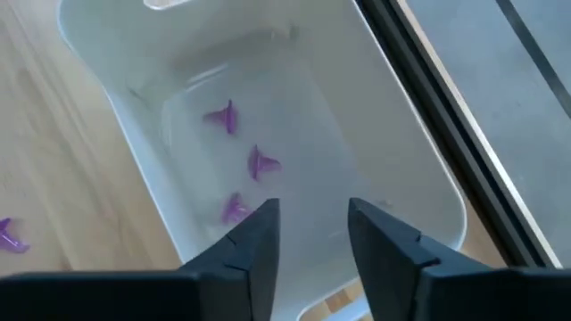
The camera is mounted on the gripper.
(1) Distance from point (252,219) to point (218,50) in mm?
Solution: 169 mm
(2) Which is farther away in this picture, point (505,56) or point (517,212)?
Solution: point (505,56)
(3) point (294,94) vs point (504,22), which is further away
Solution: point (504,22)
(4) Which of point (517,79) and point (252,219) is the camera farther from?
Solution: point (517,79)
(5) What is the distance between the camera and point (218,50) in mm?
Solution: 214 mm
